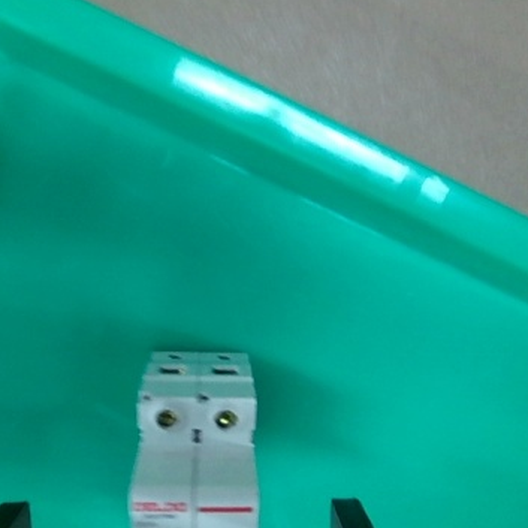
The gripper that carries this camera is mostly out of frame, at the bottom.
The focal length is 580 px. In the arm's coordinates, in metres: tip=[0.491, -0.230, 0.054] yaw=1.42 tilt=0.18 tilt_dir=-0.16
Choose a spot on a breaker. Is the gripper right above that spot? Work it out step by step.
Breaker: pixel (195, 491)
Going straight down, the gripper lands at: (180, 516)
Offset right in the image ≈ 0.004 m
Offset up in the image ≈ 0.012 m
Image right, in the arm's axes = (cos(yaw), sin(yaw)) = (cos(1.42), sin(1.42)) = (0.150, 0.989)
Image up, in the arm's axes = (-sin(yaw), cos(yaw)) = (-0.989, 0.150)
Move = offset right × image right + offset up × image up = 0.004 × (0.150, 0.989) + 0.012 × (-0.989, 0.150) = (-0.011, 0.006) m
Goal = tip + move = (0.491, -0.230) + (-0.011, 0.006) = (0.480, -0.224) m
Length of the move = √((-0.011)² + 0.006²) = 0.013 m
Lined up (within 0.02 m)? 0.013 < 0.02, so yes
